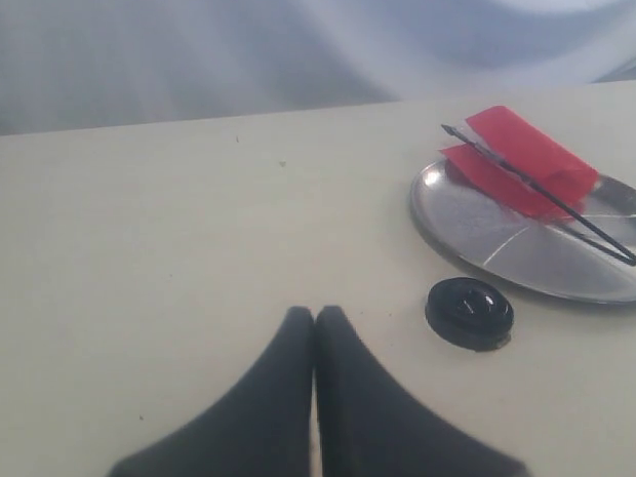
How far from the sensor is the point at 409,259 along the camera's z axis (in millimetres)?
448

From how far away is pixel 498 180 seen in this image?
1.815ft

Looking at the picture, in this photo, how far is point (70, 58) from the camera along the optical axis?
0.899m

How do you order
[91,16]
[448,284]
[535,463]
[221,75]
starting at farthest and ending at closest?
[221,75] → [91,16] → [448,284] → [535,463]

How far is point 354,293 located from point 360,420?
1.111 feet

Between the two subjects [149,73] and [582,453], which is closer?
[582,453]

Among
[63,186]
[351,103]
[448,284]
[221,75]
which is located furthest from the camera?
[351,103]

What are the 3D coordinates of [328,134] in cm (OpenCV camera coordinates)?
(1.4, -13.4, 64.8)

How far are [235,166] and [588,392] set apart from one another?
1.285 feet

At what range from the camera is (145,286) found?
39.8 centimetres

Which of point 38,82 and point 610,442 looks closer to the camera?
point 610,442

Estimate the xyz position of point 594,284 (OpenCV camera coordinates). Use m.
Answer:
(0.236, 0.039, 0.437)

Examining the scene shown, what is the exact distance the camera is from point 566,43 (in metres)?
1.377

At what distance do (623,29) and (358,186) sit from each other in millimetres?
1338

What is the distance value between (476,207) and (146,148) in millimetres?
373

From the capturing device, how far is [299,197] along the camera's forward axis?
20.38 inches

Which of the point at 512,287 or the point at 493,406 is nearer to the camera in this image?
the point at 493,406

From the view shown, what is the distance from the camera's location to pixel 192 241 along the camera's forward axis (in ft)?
1.467

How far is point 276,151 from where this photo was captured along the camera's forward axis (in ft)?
1.957

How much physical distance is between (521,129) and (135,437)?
509 millimetres

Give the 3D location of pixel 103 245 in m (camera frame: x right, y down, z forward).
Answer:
(-0.183, 0.006, 0.434)

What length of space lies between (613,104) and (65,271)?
0.848 metres

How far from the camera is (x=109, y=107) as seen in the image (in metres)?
0.967
